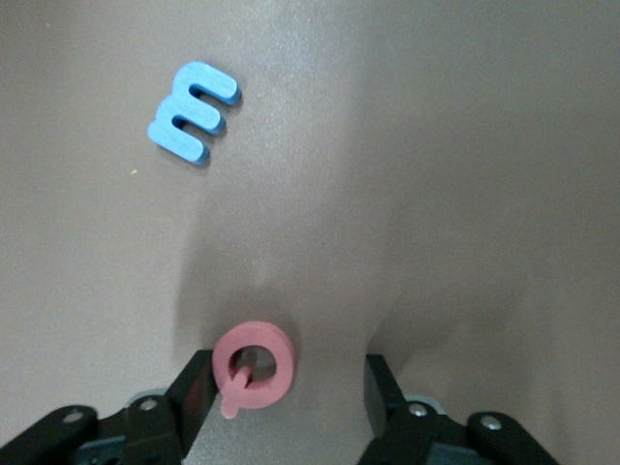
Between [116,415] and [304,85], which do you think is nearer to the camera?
[116,415]

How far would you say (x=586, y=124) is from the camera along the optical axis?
5.71 inches

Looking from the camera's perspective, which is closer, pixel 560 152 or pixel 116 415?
pixel 116 415

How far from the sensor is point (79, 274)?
154 millimetres

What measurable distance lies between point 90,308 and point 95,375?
2.8cm

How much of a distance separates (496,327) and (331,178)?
0.288ft

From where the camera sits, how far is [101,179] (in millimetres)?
153

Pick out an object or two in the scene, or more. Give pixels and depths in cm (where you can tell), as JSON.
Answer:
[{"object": "blue letter", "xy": [194, 110], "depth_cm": 14.3}, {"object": "red ring-shaped letter", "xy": [273, 374]}]

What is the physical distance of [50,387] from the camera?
155mm

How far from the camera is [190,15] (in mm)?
150

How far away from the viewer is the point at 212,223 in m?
0.151

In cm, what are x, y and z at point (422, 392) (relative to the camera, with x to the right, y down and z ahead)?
(4.4, 6.2, 14.9)

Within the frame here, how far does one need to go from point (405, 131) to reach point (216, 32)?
3.37 inches

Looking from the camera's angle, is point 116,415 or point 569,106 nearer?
point 116,415

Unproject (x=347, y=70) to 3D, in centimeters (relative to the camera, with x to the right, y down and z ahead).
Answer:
(1.4, -6.6, 14.9)

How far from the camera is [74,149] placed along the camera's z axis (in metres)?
0.153

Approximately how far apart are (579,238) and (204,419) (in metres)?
0.165

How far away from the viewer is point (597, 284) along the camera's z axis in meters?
0.146
